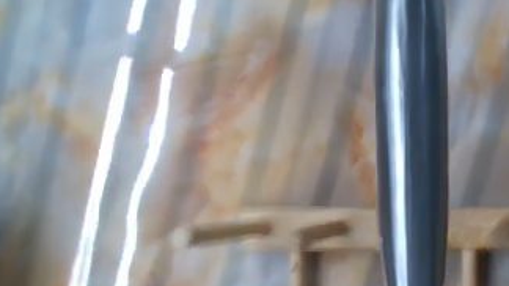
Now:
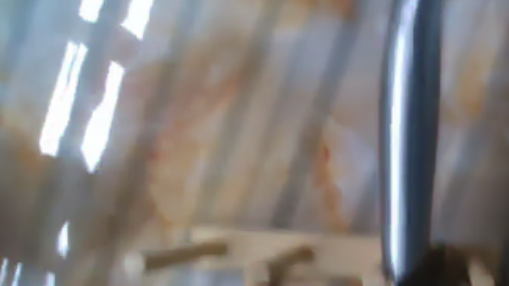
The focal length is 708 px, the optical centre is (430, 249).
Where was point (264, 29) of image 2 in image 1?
[294, 15]
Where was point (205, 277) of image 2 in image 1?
[255, 258]
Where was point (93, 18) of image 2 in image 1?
[140, 25]
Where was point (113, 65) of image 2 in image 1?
[164, 63]
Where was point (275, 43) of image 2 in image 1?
[305, 27]
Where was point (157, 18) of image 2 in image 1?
[198, 15]
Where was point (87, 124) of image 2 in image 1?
[140, 122]
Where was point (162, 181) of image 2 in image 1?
[211, 170]
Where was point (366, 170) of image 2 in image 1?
hidden
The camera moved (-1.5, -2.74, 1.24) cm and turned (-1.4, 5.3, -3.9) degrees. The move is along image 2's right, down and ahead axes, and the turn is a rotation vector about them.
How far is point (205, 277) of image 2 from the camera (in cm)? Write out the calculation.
Match in image 1: (255, 258)
Lens distortion: small
Without the rotation = (255, 258) rotated by (1.4, -5.3, 3.9) degrees = (184, 226)
Shift in y = 226 − 277 = -51 px
Pixels from centre = 226 − 249 = -23 px
Depth = (focal length × move down − pixels from centre × move ahead) ÷ shift = (708 × (-2.74) − (-23) × 1.24) ÷ (-51) = (-1939.92 − (-28.52)) ÷ (-51) = -1911.4 ÷ (-51) = 37.5 cm
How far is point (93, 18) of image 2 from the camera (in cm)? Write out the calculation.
Match in image 1: (140, 25)
Lens distortion: small
Without the rotation = (140, 25) rotated by (1.4, -5.3, 3.9) degrees = (75, -27)
Shift in y = -27 − 18 = -45 px
Pixels from centre = -27 − 249 = -276 px
Depth = (focal length × move down − pixels from centre × move ahead) ÷ shift = (708 × (-2.74) − (-276) × 1.24) ÷ (-45) = (-1939.92 − (-342.24)) ÷ (-45) = -1597.68 ÷ (-45) = 35.5 cm
